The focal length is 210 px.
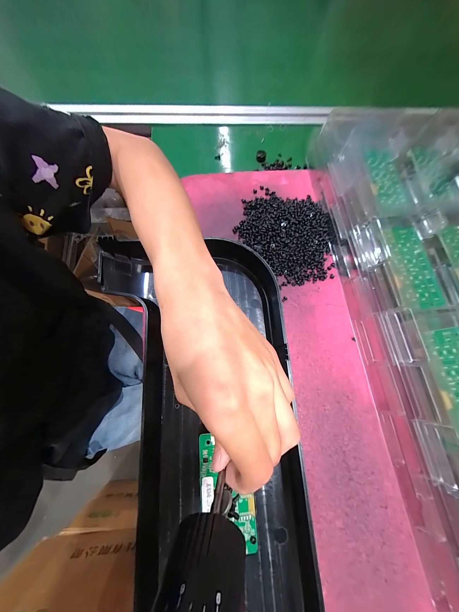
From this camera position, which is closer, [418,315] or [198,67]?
[418,315]

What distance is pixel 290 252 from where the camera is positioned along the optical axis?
0.259 m

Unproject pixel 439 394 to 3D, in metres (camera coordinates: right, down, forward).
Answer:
(0.191, 0.080, 0.189)

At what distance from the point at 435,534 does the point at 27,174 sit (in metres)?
0.480

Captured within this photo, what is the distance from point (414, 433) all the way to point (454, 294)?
0.147 m

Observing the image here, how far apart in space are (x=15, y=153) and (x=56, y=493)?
1.242 meters

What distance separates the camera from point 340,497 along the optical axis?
20.2cm

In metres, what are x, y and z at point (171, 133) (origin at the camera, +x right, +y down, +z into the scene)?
(-0.093, -0.275, 0.333)

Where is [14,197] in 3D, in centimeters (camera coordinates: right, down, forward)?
(-20.1, -10.2, 19.5)

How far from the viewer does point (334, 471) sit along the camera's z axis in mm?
209

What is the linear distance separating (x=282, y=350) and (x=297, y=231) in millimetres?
160

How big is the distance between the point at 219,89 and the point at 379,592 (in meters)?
0.907

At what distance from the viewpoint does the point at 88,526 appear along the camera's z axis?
23.78 inches

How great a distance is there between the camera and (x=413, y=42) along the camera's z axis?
71.7 cm

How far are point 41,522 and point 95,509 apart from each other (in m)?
0.349

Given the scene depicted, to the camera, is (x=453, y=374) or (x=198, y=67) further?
(x=198, y=67)

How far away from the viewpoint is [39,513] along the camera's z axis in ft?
2.630

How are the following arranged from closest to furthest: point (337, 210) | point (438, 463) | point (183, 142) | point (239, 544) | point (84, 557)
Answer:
point (239, 544) < point (438, 463) < point (337, 210) < point (183, 142) < point (84, 557)

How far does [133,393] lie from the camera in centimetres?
38.2

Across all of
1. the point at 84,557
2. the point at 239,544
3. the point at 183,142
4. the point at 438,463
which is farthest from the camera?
the point at 84,557

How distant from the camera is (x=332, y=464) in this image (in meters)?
0.210

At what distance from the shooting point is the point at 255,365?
11.9 cm

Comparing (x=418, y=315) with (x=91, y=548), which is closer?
(x=418, y=315)
